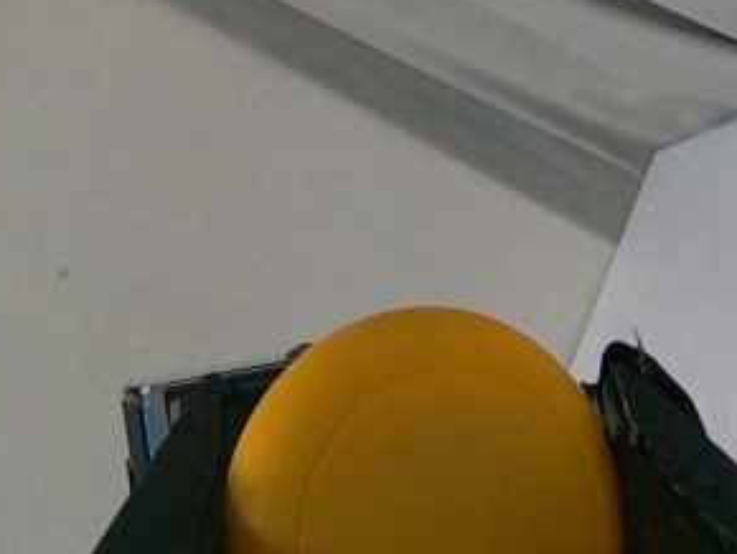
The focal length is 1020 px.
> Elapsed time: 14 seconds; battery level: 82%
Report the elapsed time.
14 seconds
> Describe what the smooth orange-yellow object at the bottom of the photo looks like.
It looks like a rounded cap or lid.
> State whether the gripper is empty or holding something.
The gripper appears to be holding something.
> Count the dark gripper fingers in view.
There are two dark gripper fingers in view.
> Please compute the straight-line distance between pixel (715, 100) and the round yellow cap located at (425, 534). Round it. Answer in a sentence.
Pixel (715, 100) and the round yellow cap located at (425, 534) are 75 centimetres apart.
